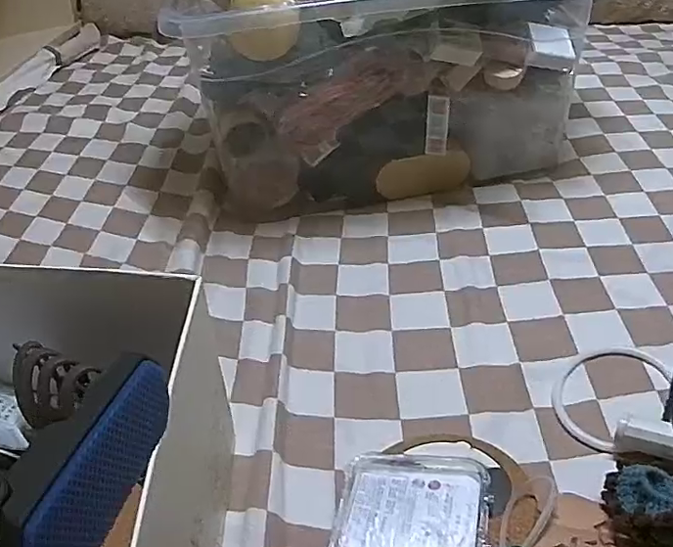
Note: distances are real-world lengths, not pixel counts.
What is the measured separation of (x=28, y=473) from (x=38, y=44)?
0.999m

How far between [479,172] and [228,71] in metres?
0.246

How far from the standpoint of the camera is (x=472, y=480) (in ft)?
0.950

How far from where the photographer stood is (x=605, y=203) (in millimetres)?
489

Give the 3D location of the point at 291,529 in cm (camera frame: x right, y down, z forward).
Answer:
(-2.6, 13.5, 29.5)

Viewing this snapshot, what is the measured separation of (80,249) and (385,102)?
29.6 centimetres

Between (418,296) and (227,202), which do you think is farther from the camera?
(227,202)

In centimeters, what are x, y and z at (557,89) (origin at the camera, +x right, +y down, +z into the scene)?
(19.8, -16.3, 49.6)

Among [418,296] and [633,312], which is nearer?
[633,312]

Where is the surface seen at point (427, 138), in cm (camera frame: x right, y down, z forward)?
(7.9, -11.7, 50.9)

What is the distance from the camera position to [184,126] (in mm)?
666

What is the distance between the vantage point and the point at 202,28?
1.315 ft

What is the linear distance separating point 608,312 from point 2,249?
513mm

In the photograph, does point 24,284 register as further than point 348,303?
No

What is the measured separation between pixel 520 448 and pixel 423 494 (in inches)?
2.67

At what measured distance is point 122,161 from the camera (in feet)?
2.009

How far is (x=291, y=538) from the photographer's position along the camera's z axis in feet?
0.954

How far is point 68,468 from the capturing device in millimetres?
83

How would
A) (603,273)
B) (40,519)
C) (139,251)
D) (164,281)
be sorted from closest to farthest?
1. (40,519)
2. (164,281)
3. (603,273)
4. (139,251)

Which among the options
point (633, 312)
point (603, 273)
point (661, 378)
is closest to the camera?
point (661, 378)

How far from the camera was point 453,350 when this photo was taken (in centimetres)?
38.6

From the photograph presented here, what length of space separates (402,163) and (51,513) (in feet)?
1.567

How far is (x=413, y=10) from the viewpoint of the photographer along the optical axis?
42.3 centimetres
